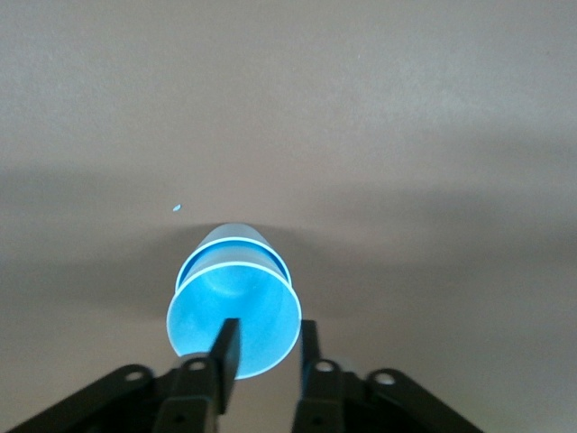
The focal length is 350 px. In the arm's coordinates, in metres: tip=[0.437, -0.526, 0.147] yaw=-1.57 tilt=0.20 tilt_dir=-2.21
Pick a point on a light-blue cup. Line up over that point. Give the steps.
Light-blue cup: pixel (233, 277)
Going straight down, the gripper lands at: (254, 266)
Error right in the image ≈ -0.017 m
Error up in the image ≈ -0.009 m
Image right, in the arm's axes = (cos(yaw), sin(yaw)) = (cos(-1.57), sin(-1.57)) = (0.001, -1.000)
Image up, in the arm's axes = (-sin(yaw), cos(yaw)) = (1.000, 0.001)
Move = error right · image right + error up · image up = -0.017 · (0.001, -1.000) + (-0.009) · (1.000, 0.001) = (-0.009, 0.017) m
Goal = tip + move = (0.437, -0.526) + (-0.009, 0.017) = (0.428, -0.509) m
Distance to move = √((-0.009)² + 0.017²) = 0.019 m
Lined up to begin with (within 0.02 m)? 0.019 < 0.02, so yes
